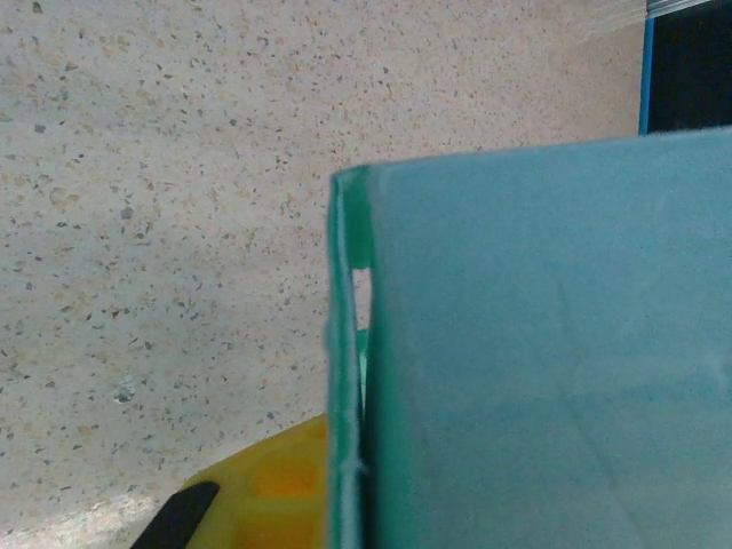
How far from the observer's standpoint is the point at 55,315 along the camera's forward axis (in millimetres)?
160

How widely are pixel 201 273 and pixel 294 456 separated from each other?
14.3 cm

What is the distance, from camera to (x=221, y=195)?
201 millimetres

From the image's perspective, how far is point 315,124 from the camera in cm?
23.4

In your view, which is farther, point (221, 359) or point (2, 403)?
point (221, 359)

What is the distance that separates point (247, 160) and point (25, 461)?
0.479 ft

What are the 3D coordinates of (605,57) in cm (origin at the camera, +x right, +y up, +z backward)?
(27.8, 25.0, -51.0)

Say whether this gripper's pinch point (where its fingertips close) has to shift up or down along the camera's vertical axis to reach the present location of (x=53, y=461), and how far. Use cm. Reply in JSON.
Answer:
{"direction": "down", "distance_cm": 3.5}

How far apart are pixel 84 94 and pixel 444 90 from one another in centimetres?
22.3

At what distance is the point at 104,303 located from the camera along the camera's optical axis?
0.171 metres

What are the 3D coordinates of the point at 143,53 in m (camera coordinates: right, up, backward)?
(-0.088, 0.087, -0.174)

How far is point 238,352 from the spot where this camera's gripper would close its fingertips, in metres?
0.134

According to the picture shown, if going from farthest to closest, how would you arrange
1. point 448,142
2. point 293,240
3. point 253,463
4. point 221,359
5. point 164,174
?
point 448,142 → point 293,240 → point 221,359 → point 164,174 → point 253,463

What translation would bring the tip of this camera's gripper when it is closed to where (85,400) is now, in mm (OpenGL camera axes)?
(-108, -14, -75)

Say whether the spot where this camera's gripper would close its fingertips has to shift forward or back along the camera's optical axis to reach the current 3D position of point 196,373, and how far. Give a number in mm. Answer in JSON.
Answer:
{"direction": "forward", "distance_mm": 105}

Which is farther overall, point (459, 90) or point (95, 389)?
point (459, 90)

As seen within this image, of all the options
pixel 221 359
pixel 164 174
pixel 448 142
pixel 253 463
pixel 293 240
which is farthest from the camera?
pixel 448 142

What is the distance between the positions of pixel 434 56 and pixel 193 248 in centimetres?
20.8

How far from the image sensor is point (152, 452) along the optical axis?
187 mm

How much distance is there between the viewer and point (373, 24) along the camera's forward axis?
257 mm

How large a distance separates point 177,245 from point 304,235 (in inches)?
2.61

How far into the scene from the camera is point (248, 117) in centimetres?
20.7

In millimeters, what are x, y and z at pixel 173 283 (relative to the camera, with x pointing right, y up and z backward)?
(-82, -4, -188)

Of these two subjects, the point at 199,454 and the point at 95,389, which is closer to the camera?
the point at 95,389

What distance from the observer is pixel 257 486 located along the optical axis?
63 mm

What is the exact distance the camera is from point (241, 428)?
0.215 m
